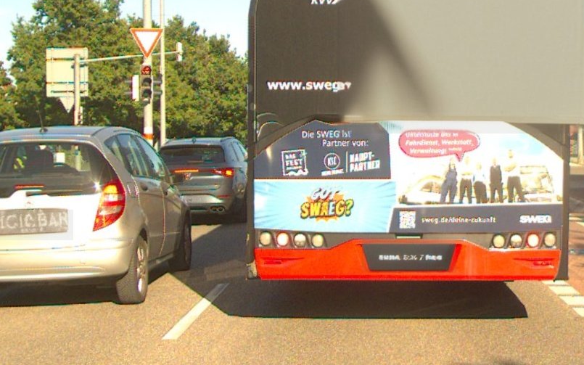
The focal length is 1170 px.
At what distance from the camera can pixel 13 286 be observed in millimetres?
10810

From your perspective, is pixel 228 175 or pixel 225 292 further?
pixel 228 175

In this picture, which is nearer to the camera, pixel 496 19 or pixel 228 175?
pixel 496 19

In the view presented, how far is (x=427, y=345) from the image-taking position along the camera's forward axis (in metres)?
8.54

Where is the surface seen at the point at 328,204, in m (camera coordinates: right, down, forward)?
(0.28, 0.16, 9.03)

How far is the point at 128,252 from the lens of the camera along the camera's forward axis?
10.6 meters

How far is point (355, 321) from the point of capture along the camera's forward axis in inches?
376

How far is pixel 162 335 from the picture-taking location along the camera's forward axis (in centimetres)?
920

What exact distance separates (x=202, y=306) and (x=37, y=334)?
155 centimetres

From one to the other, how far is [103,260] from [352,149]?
2735 millimetres

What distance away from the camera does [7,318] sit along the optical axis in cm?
1048

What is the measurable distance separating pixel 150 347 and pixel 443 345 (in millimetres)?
2101

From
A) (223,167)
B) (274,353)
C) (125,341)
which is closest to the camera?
(274,353)

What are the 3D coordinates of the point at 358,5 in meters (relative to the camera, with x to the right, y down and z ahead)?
(0.51, -1.30, 8.97)

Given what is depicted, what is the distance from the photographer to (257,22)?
902cm

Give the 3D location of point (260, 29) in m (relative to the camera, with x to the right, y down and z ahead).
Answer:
(-0.24, -1.13, 9.11)

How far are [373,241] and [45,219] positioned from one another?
127 inches

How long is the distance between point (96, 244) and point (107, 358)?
2.27 m

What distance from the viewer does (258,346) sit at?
28.1ft

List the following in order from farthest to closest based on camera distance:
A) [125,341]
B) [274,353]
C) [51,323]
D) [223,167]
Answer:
1. [223,167]
2. [51,323]
3. [125,341]
4. [274,353]

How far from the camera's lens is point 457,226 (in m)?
8.97

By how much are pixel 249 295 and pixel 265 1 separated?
3.16m
